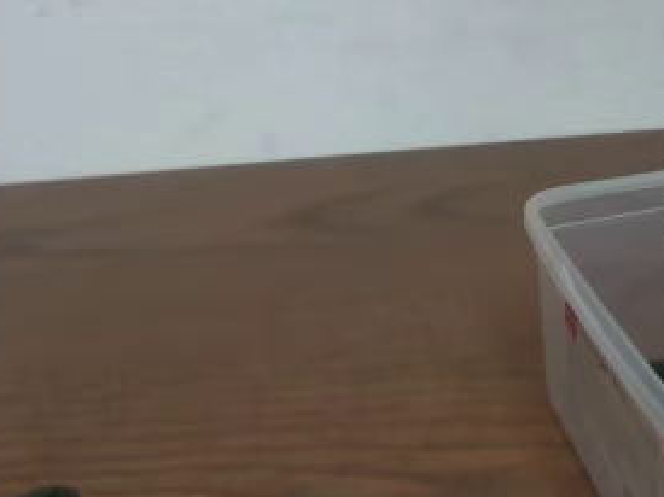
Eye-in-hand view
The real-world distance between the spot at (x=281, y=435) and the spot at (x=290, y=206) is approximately twenty-three centimetres.
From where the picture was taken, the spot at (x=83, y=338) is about forty-five centimetres away.
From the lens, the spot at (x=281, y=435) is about thirty-six centimetres away.
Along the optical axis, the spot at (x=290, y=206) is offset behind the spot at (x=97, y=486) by twenty-one centimetres.
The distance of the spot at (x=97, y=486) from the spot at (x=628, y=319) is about twenty-four centimetres.
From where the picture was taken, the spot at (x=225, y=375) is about forty centimetres away.
